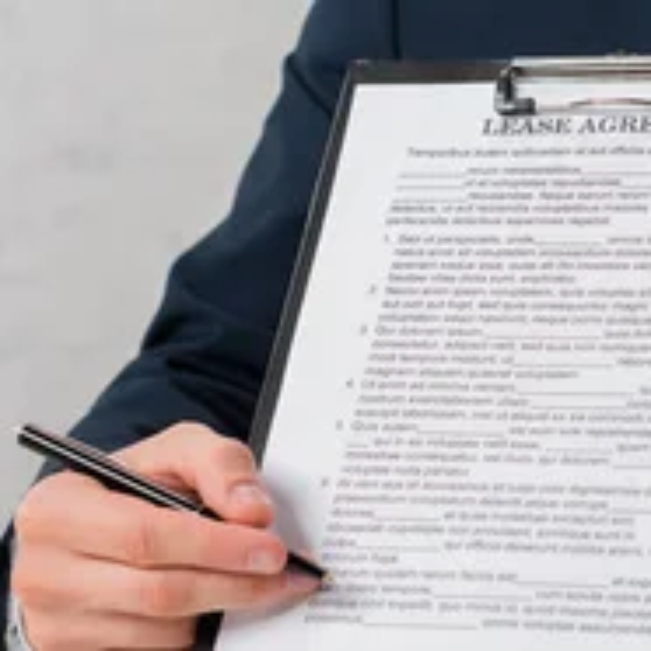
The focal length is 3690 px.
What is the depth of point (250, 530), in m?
1.43
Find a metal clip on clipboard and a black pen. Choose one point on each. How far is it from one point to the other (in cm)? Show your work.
Metal clip on clipboard: at (621, 71), depth ≈ 151.4 cm
Black pen: at (127, 481), depth ≈ 148.2 cm
Offset across the image ≈ 25.9 cm
Depth offset = 151.4 − 148.2 = 3.2 cm
Total distance = √(offset across the image² + depth offset²) = √(25.9² + 3.2²) = 26.1 cm
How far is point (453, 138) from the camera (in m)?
1.53
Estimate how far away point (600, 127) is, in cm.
150.4
